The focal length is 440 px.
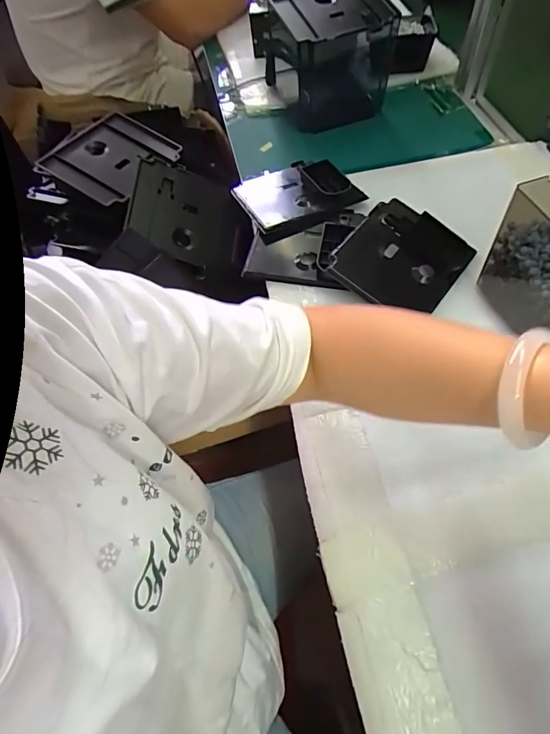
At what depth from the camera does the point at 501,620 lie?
0.35 metres

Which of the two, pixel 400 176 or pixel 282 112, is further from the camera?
pixel 282 112

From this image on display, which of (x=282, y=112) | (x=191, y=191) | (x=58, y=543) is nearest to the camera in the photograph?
(x=58, y=543)

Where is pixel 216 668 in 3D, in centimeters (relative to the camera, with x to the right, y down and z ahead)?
(-4.4, 22.8, 33.4)

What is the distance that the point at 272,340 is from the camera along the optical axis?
0.30 metres

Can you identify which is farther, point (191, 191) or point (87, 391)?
point (191, 191)

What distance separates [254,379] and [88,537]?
0.422ft

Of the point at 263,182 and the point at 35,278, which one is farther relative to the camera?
the point at 263,182

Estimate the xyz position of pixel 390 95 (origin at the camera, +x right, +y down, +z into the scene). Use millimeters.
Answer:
(207, -485, 787)

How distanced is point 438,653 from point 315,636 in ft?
1.51

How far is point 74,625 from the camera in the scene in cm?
20.2

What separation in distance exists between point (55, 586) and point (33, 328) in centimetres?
11.7

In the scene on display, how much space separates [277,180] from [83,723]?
648 millimetres

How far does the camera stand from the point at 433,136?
2.336 feet

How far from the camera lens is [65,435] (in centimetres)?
20.9

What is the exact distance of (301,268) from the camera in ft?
1.83

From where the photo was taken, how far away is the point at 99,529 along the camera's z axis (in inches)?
8.47

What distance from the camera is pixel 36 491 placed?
0.666 ft

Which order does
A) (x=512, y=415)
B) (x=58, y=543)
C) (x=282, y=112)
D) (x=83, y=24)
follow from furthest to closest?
(x=83, y=24) → (x=282, y=112) → (x=512, y=415) → (x=58, y=543)

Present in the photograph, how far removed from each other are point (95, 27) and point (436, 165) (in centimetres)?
90.0

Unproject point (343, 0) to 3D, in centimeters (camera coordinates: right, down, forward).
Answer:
(10.6, -56.9, 68.6)

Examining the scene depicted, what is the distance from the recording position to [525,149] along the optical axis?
0.67 metres

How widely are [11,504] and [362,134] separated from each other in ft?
2.50
